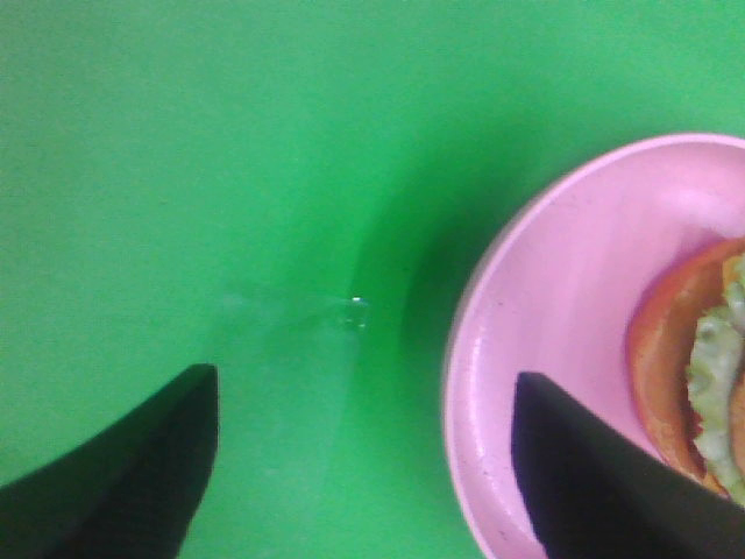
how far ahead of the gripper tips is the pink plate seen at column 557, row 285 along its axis 4.0 inches
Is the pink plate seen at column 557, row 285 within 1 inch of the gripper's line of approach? no
